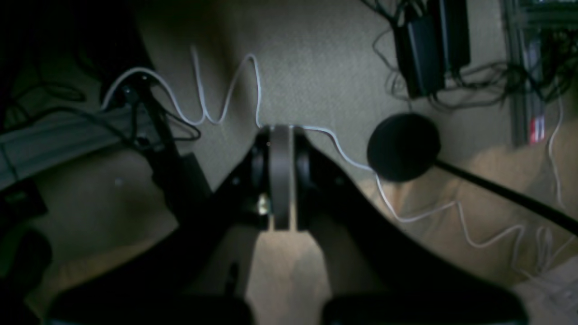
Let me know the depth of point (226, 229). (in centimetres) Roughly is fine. 6 cm
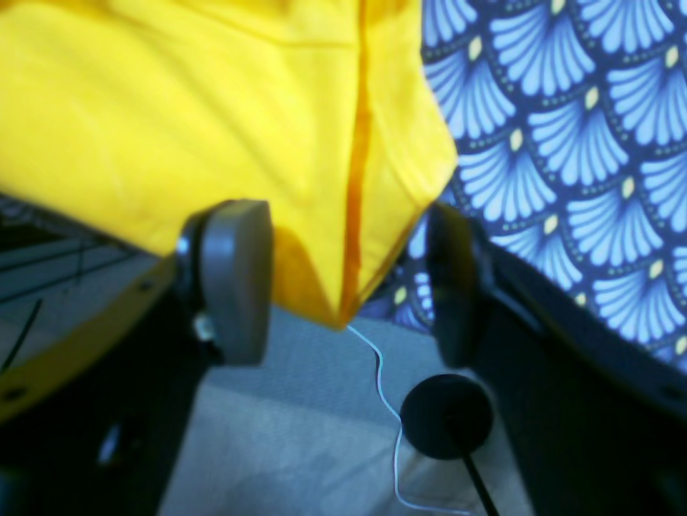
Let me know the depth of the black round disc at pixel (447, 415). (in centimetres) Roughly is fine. 95 cm
